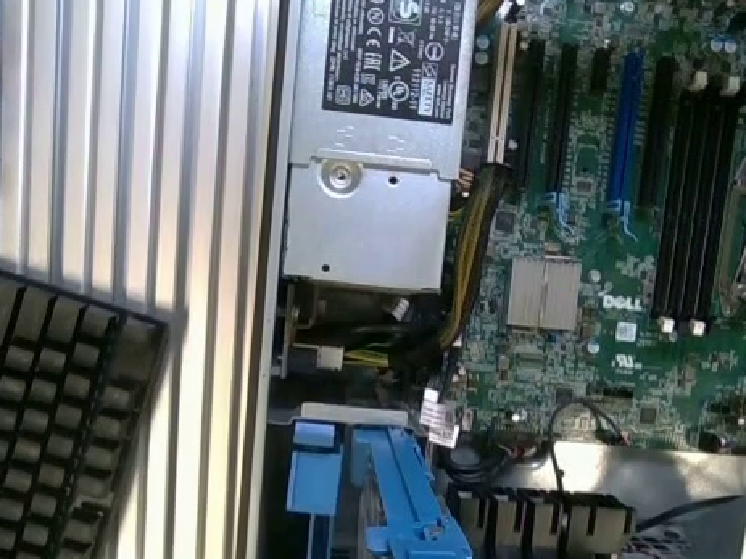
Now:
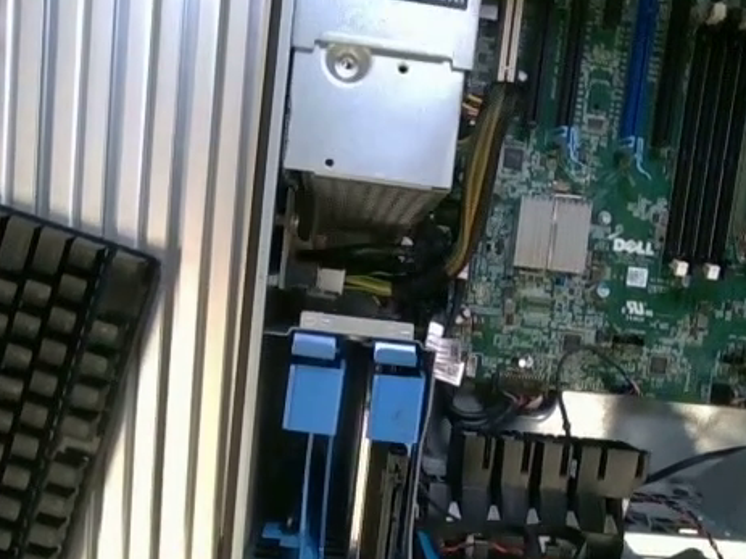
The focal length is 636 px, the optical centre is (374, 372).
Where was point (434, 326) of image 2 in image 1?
[429, 392]
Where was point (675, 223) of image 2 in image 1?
[662, 281]
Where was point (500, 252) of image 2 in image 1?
[493, 310]
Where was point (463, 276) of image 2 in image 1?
[457, 344]
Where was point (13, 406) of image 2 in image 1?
[32, 467]
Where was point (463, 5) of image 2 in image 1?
[448, 120]
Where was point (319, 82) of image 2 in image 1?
[315, 194]
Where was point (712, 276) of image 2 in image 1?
[698, 331]
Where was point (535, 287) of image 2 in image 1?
[528, 344]
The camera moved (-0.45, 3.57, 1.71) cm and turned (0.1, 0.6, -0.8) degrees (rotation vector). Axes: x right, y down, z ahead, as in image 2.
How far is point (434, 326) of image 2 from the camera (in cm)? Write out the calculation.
Match in image 1: (429, 392)
Lens distortion: small
With the camera's turn undone = (429, 392) rotated by (-0.1, -0.6, 0.8) degrees = (422, 394)
Shift in y = 394 - 326 = 68 px
Pixels from centre = 394 - 372 = 22 px
Depth = (focal length · move down - pixels from centre · move ahead) / shift = (636 · 3.57 - 22 · 1.71) / 68 = (2270.52 - 37.62) / 68 = 2232.9 / 68 = 32.8 cm
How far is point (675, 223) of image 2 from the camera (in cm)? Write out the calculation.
Match in image 1: (662, 281)
Lens distortion: small
With the camera's turn undone = (662, 281) rotated by (-0.1, -0.6, 0.8) degrees = (655, 287)
Shift in y = 287 - 223 = 64 px
Pixels from centre = 287 - 372 = -85 px
Depth = (focal length · move down - pixels from centre · move ahead) / shift = (636 · 3.57 - (-85) · 1.71) / 64 = (2270.52 - (-145.35)) / 64 = 2415.87 / 64 = 37.7 cm
